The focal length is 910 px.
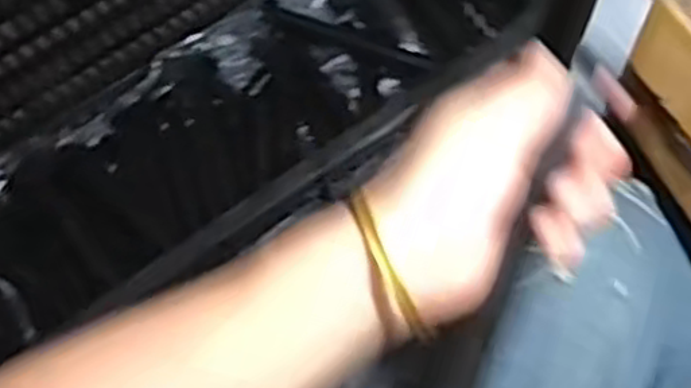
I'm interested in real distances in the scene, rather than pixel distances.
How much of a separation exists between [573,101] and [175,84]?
65.1cm

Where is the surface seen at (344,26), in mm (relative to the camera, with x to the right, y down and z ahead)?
(0, -187, 1025)

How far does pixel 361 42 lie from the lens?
101.9 centimetres

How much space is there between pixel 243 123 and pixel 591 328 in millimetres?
586

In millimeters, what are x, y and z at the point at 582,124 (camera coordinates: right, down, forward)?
(108, -31, 406)

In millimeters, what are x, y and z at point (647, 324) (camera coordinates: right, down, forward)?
(160, 70, 473)

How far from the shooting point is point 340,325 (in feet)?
1.289

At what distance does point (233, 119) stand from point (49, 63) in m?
0.185

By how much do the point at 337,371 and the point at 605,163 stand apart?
148 millimetres

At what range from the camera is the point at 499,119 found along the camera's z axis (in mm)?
400

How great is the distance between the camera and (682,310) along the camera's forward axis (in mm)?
489

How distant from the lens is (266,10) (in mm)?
1029

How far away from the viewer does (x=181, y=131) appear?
3.188ft

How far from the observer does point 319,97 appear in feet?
3.259

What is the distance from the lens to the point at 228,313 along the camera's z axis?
39.4cm

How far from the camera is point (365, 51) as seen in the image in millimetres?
1014

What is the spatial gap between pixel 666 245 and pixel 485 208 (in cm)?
14.0

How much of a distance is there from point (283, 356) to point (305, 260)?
0.039 meters
